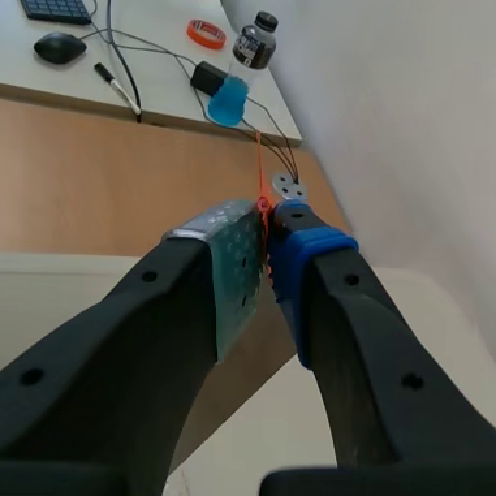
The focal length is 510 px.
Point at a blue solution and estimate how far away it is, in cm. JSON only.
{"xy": [227, 103], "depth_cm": 97.1}
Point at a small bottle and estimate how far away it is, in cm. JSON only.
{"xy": [253, 48], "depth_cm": 88.5}
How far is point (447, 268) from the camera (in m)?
0.768
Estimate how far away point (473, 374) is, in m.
0.517
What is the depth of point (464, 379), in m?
0.504
